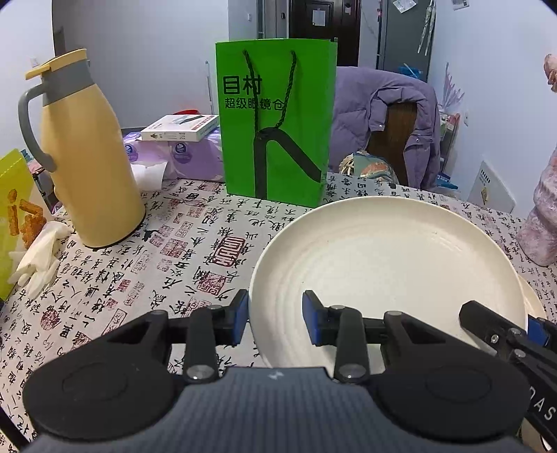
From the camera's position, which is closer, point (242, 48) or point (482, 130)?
point (242, 48)

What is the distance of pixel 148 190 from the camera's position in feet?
1.56

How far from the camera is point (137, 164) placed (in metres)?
0.49

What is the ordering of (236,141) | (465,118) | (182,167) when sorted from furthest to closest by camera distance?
(465,118) > (182,167) > (236,141)

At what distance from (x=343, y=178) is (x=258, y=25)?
3297mm

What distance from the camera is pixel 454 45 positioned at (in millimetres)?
1324

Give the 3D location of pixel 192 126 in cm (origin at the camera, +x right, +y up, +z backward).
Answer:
(-15.7, 19.6, -43.9)

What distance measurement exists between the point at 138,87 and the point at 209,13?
4.270ft

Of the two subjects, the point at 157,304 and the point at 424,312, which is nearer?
the point at 424,312

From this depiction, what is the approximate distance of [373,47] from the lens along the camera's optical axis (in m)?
3.31

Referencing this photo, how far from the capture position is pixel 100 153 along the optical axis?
0.30 m

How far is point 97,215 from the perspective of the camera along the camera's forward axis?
1.107ft

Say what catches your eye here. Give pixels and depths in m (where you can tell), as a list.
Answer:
- white glove (38,258)
- green paper bag (275,118): 0.367 m
- large cream plate (383,264): 0.186 m
- yellow jug (86,156): 0.284 m

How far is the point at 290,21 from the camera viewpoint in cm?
340.2

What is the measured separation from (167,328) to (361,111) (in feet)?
3.42

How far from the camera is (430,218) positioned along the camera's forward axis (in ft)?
0.64

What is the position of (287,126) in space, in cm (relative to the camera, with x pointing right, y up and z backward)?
(1.5, 15.9, -37.1)

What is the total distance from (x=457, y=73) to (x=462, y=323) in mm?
2170
